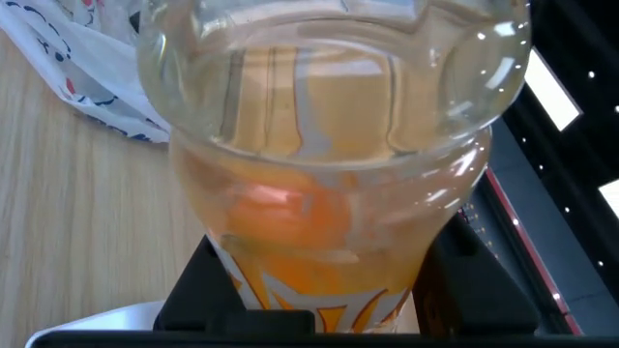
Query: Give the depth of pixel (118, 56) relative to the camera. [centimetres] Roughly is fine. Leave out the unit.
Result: 23
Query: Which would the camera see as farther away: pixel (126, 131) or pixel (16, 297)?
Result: pixel (126, 131)
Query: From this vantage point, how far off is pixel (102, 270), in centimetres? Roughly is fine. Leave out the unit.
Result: 21
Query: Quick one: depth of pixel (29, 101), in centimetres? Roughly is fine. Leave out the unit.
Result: 20
